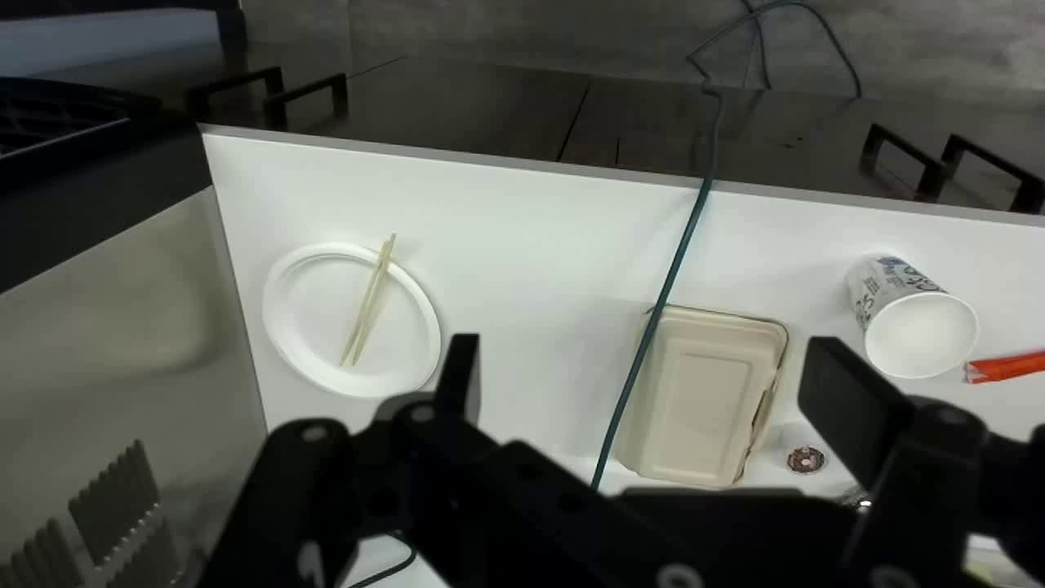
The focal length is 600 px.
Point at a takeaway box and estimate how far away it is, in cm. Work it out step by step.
Pixel: (702, 392)
Opposite edges: (639, 379), (767, 415)
Span in pixels = sqrt((767 - 639)**2 + (415 - 379)**2) = 133 px
Real span ~ 14.6 cm
Distance from the camera = focal length * real span / span in pixels = 600 * 14.6 / 133 = 65.9 cm
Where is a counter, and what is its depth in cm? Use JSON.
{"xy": [522, 246], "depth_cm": 65.7}
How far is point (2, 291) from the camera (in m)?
0.454
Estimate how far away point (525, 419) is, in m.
0.774
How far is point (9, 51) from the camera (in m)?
1.035
